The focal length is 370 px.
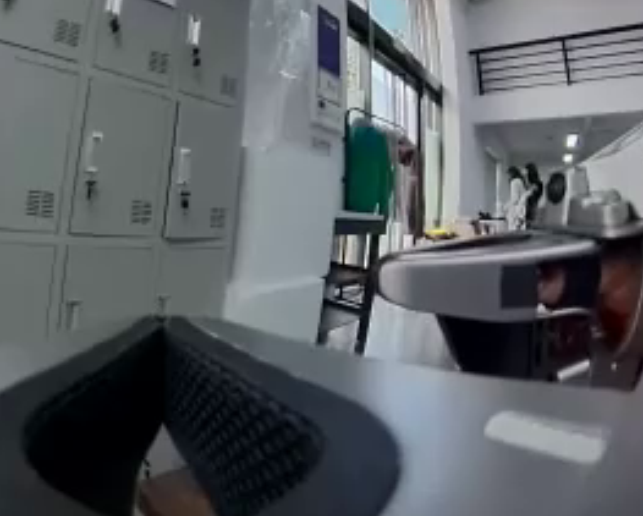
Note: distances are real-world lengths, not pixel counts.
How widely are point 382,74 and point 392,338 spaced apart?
2.77 metres

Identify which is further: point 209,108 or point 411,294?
point 209,108

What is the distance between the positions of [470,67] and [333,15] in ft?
16.91

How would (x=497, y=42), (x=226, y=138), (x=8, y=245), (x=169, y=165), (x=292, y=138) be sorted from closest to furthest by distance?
1. (x=8, y=245)
2. (x=169, y=165)
3. (x=226, y=138)
4. (x=292, y=138)
5. (x=497, y=42)

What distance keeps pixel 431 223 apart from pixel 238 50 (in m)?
5.09

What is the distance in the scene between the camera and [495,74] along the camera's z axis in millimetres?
6558

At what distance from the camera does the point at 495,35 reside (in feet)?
20.92

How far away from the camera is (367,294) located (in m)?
2.42

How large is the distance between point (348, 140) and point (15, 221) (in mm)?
2397

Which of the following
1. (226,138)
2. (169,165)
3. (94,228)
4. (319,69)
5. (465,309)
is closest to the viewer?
(465,309)

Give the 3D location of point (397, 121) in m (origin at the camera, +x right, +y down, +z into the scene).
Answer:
(0.970, -1.561, 4.423)

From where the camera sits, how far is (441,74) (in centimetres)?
584.3

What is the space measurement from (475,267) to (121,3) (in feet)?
3.48

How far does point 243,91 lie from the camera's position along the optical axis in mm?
1201

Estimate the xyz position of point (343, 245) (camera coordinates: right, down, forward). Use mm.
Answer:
(196, -105, 3480)

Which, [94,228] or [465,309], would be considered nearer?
[465,309]

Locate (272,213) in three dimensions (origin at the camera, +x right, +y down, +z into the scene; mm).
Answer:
(-169, -154, 1346)

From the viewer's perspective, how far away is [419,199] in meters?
3.33

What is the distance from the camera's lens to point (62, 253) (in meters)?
0.77

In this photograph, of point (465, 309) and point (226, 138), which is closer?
point (465, 309)

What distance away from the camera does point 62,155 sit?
711 mm

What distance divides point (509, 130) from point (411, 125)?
2.97 metres

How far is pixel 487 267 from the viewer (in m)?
0.18
